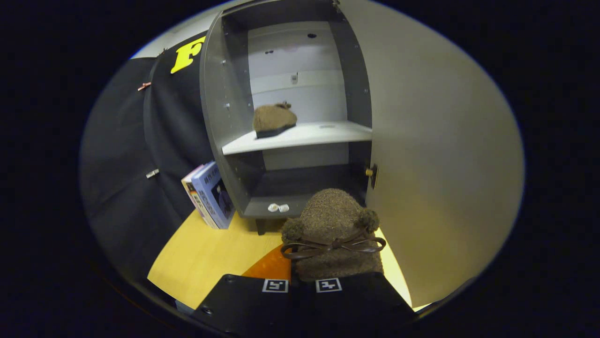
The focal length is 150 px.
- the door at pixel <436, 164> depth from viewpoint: 12.8 centimeters.
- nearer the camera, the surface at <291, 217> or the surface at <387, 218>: The surface at <387, 218>.
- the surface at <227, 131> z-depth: 32.9 centimeters.
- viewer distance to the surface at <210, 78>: 22.0 centimeters.
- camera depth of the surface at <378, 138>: 26.9 centimeters.
